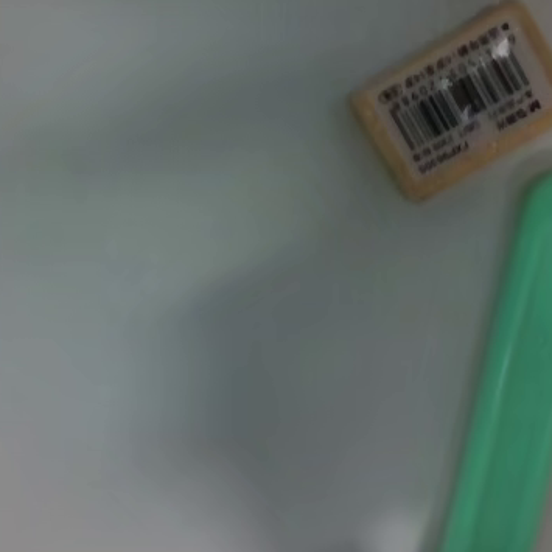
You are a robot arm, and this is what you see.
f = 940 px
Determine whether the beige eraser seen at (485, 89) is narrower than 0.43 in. No
